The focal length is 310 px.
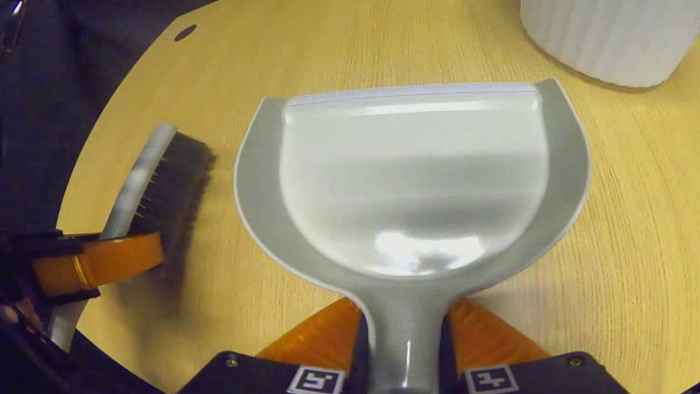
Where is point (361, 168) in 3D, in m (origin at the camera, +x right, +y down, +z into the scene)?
(0.007, -0.020, 0.181)

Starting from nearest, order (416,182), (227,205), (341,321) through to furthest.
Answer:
(341,321) < (416,182) < (227,205)

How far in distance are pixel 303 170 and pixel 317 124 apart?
0.04 m

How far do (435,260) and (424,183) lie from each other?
50mm

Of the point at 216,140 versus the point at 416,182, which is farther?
the point at 216,140

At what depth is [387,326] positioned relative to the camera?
0.389 ft

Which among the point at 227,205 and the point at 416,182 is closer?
the point at 416,182

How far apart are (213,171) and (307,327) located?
0.21 meters

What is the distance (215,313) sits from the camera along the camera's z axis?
8.54 inches

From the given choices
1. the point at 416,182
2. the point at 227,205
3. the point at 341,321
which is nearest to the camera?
the point at 341,321

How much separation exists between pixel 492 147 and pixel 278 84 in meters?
0.24

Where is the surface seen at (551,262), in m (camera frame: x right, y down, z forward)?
(0.127, 0.053, 0.161)

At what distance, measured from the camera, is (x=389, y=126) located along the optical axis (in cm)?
18.2

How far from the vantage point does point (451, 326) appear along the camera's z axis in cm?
10.9

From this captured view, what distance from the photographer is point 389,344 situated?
0.363 ft

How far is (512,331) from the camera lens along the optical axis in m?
0.10

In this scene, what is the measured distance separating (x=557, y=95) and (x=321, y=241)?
175 millimetres

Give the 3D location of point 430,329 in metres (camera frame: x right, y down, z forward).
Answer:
(0.031, 0.064, 0.113)

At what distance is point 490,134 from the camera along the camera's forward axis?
165mm

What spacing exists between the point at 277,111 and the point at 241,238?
11.8 cm

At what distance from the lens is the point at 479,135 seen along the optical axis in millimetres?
166

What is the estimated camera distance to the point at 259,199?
0.17m
